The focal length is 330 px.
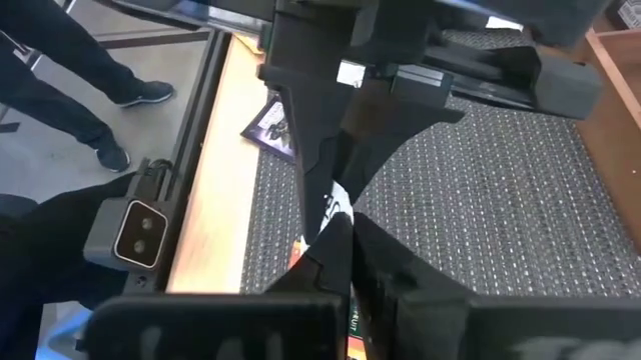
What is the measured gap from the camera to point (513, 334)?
0.116ft

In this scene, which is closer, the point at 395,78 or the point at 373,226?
the point at 373,226

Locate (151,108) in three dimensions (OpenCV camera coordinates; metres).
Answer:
(-0.775, -0.329, 1.500)

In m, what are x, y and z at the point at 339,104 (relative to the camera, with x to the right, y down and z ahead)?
(0.007, -0.027, 0.116)

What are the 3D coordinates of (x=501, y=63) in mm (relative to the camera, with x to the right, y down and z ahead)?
(71, -46, 127)

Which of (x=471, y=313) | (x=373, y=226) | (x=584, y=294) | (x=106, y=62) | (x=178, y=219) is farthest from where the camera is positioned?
(x=106, y=62)

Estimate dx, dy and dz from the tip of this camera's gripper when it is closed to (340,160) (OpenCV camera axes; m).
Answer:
(-0.003, -0.026, 0.022)

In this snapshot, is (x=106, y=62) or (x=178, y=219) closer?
(x=178, y=219)

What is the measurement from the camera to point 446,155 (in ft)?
0.91

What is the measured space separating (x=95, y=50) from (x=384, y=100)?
151.1cm

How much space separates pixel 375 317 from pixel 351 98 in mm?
73

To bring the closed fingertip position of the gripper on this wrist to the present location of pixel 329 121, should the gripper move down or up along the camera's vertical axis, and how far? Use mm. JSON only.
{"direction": "up", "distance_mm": 40}

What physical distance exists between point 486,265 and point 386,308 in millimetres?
194

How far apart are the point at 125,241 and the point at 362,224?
20.6 centimetres

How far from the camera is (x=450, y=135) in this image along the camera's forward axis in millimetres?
285

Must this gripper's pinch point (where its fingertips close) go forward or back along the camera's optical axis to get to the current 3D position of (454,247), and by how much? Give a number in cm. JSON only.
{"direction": "forward", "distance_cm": 12.9}

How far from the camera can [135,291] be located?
249mm

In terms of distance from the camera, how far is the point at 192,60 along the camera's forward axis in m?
1.61

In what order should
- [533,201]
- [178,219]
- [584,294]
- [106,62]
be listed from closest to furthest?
[584,294] → [533,201] → [178,219] → [106,62]

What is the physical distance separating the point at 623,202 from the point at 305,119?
250mm

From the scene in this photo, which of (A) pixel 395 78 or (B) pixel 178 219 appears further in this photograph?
(B) pixel 178 219

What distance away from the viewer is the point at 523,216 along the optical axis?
9.55 inches

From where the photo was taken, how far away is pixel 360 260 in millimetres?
85

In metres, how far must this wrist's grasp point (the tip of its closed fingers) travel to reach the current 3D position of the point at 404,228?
0.15

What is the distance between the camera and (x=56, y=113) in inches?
46.89

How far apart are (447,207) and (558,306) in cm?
23.2

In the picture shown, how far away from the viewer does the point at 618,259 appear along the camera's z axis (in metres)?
0.22
